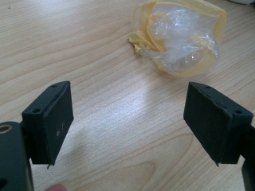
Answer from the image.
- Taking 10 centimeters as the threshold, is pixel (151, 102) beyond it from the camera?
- Yes
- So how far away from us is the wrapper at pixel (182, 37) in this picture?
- 14.6 centimeters
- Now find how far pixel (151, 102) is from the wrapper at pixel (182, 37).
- 6.0 centimeters
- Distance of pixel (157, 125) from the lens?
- 13.8 centimeters
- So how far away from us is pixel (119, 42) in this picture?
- 17.6 centimeters
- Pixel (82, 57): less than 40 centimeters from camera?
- Yes
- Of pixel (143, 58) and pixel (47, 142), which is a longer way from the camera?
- Pixel (143, 58)
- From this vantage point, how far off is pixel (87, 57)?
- 16.2 centimeters
